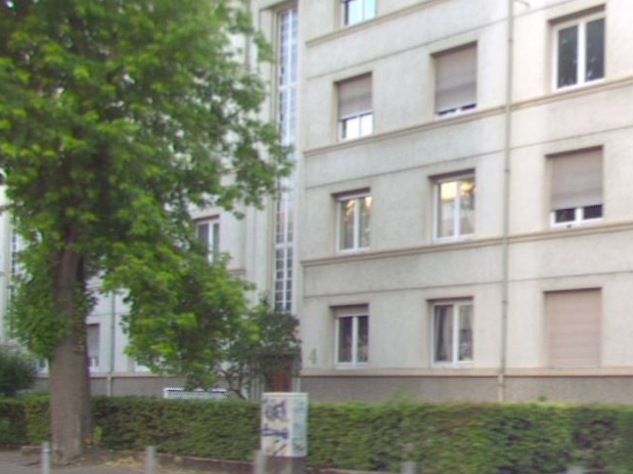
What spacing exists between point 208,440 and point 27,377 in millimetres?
18184

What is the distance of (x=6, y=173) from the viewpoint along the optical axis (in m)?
19.9

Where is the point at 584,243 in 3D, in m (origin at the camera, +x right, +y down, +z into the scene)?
(5.70, 0.07, 20.49)

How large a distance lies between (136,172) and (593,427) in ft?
28.9

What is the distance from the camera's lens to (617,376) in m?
19.3

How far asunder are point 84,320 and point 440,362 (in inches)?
333

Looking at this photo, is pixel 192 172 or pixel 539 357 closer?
pixel 192 172

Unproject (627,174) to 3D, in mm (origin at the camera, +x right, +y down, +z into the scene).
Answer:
(6438, -1348, 19867)

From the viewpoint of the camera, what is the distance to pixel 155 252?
1914cm

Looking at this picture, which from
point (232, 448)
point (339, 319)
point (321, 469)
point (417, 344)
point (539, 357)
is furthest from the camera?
point (339, 319)

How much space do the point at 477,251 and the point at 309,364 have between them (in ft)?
21.8

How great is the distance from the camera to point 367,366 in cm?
2560

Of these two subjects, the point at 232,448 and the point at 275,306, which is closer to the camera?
the point at 232,448

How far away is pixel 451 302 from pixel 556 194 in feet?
12.8

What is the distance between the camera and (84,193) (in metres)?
18.2

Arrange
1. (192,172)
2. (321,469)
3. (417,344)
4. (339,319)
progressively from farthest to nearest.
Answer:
(339,319)
(417,344)
(192,172)
(321,469)

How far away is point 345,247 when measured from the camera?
27.7 m

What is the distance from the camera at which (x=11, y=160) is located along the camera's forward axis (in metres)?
16.7

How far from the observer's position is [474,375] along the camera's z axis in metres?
22.4

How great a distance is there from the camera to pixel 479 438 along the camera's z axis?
1274 cm

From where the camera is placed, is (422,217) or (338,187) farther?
(338,187)

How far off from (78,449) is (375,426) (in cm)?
729

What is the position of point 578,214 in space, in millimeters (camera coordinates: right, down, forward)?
(5718, -555, 21054)
